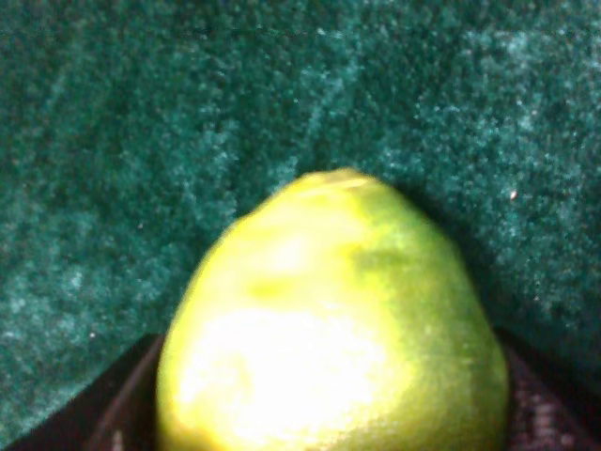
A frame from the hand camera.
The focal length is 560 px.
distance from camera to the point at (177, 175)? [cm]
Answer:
12.8 centimeters
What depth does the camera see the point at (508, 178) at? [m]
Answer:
0.123 meters
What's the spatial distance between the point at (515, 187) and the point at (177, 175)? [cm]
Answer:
7.5 centimeters
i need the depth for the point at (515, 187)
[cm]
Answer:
12.4 centimeters
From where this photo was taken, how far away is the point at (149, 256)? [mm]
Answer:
136 millimeters
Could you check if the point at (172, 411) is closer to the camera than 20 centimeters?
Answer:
yes
